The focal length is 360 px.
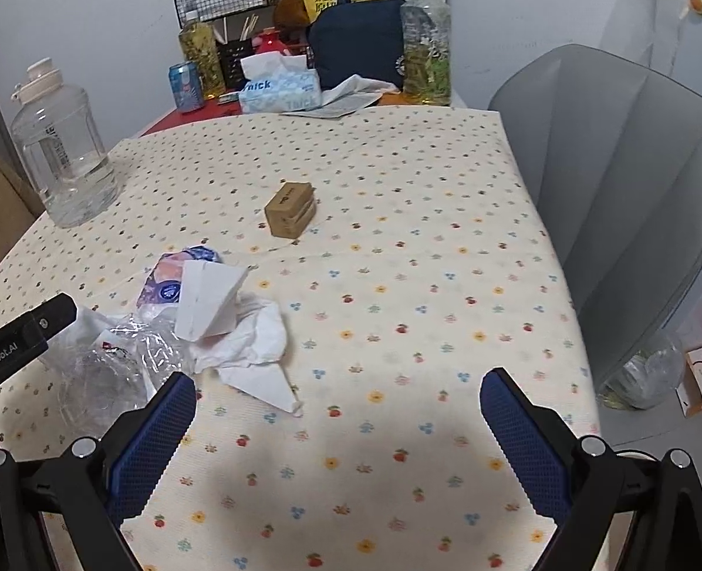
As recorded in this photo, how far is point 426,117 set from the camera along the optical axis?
505 millimetres

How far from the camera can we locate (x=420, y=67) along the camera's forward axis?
0.520 meters

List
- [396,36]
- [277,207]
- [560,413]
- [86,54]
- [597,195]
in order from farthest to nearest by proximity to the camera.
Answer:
[86,54] > [396,36] > [597,195] > [277,207] > [560,413]

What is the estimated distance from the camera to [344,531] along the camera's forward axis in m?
0.152

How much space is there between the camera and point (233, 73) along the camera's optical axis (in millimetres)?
754

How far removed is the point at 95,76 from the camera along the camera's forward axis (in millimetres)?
879

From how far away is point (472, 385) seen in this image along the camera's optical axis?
0.207m

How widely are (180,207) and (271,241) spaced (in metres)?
0.143

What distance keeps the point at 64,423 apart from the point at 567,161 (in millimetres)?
757

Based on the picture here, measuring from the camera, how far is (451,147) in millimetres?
436

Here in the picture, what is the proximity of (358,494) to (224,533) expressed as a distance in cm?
7.6

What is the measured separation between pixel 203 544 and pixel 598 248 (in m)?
0.647

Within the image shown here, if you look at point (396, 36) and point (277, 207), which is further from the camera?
point (396, 36)

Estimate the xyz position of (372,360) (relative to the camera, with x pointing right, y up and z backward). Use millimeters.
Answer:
(14, -47, -225)

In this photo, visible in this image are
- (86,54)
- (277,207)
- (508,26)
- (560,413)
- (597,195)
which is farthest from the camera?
(86,54)

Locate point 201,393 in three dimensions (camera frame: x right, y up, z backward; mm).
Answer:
(-96, -71, -212)

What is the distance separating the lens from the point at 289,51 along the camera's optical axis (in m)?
0.601

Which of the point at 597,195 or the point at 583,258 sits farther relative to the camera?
the point at 583,258

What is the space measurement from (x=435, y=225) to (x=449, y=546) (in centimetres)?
25.8

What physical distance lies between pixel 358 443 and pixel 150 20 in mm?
1235

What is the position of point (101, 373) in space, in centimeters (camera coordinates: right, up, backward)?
(-15.3, -5.6, -17.9)

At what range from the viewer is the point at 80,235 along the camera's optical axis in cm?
35.9

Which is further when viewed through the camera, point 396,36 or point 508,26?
point 508,26
